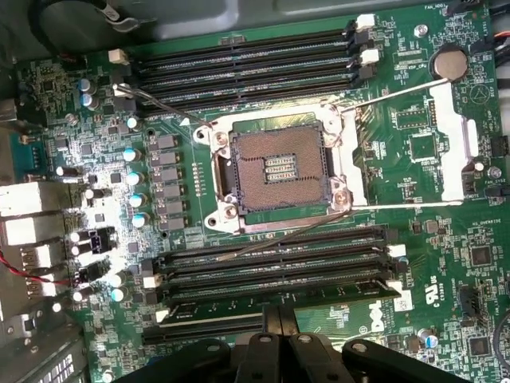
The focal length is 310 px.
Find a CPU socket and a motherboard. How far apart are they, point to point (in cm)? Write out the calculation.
CPU socket: pixel (276, 167), depth ≈ 20.1 cm
Motherboard: pixel (446, 239), depth ≈ 20.0 cm
Offset in the image plane ≈ 11.9 cm
Depth offset = 20.1 - 20.0 = 0.1 cm
Straight-line distance = sqrt(offset in the image plane^2 + depth offset^2) = sqrt(11.9^2 + 0.1^2) = 11.9 cm
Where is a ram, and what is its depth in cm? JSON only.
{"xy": [328, 295], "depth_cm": 18.5}
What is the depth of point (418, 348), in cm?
20.2
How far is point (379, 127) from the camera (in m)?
0.200
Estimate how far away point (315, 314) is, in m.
0.203
